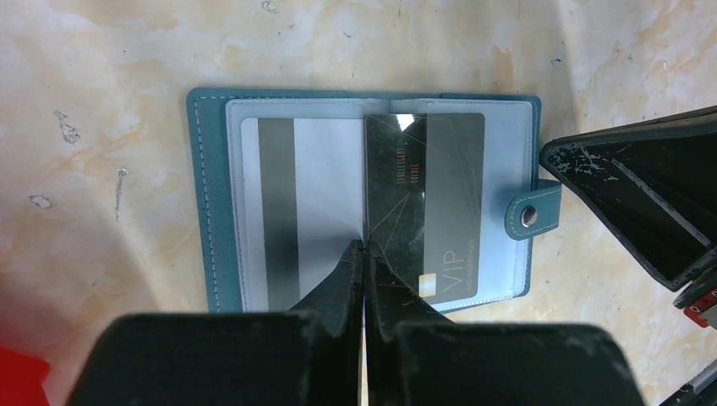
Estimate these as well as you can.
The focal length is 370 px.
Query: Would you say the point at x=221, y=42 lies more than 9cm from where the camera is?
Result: Yep
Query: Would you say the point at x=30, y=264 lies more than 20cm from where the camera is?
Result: Nope
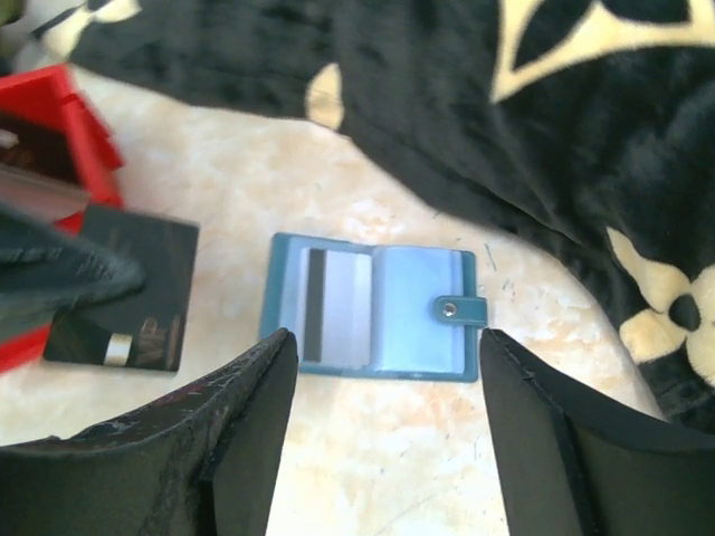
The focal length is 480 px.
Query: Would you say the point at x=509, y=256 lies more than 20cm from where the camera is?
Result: Yep
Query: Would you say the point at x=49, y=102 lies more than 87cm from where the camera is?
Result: Nope
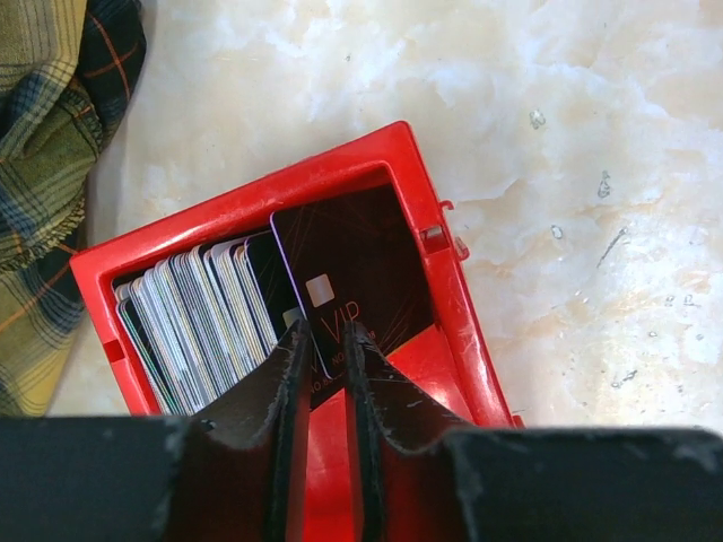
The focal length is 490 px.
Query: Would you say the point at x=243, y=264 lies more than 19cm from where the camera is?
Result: Nope
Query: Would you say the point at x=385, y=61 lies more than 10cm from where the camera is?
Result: Yep
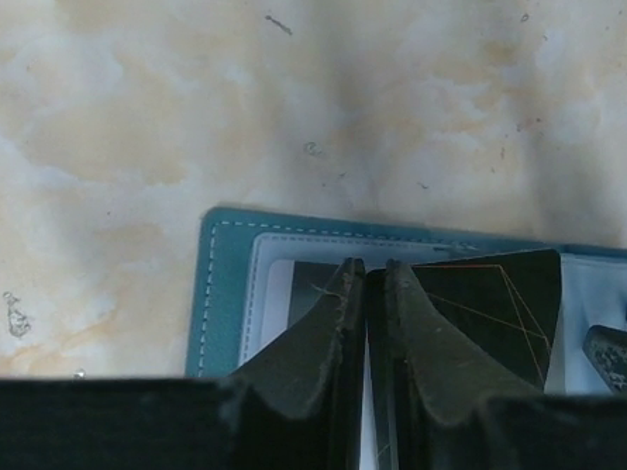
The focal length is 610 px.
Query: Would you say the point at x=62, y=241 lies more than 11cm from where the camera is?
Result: Yep
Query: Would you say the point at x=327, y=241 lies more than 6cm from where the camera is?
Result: Yep
